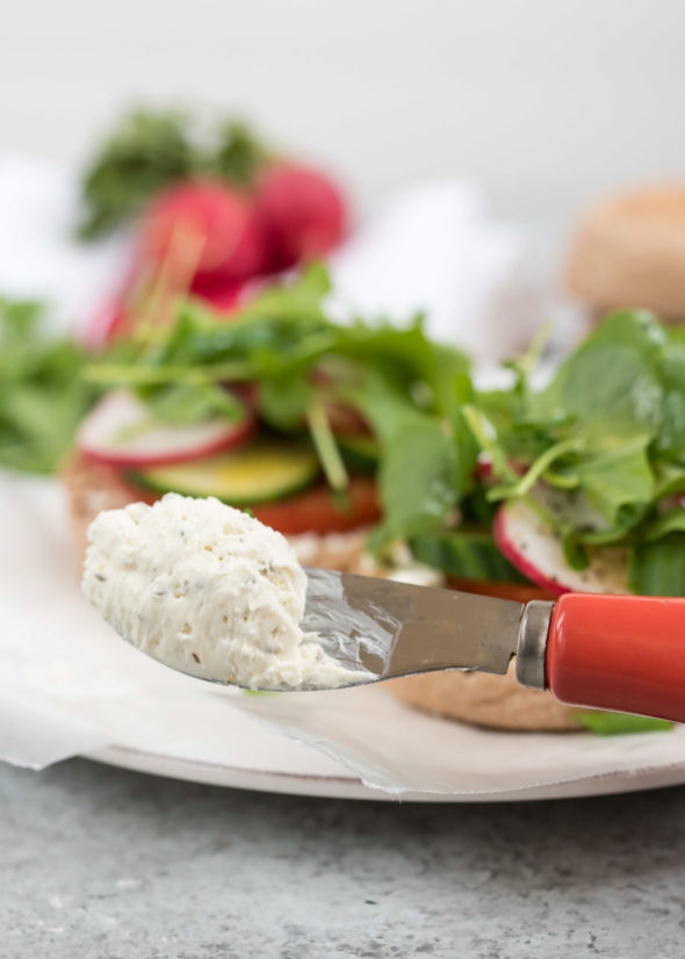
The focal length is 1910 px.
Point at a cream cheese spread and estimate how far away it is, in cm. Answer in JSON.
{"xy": [208, 593], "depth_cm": 27.7}
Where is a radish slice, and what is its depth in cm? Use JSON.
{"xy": [153, 441], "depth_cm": 38.7}
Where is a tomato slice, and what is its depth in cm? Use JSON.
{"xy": [323, 510], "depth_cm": 38.0}
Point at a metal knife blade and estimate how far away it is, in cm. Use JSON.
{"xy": [409, 625], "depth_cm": 28.6}
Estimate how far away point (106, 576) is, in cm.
28.6
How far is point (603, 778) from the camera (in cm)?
29.4
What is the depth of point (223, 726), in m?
0.32
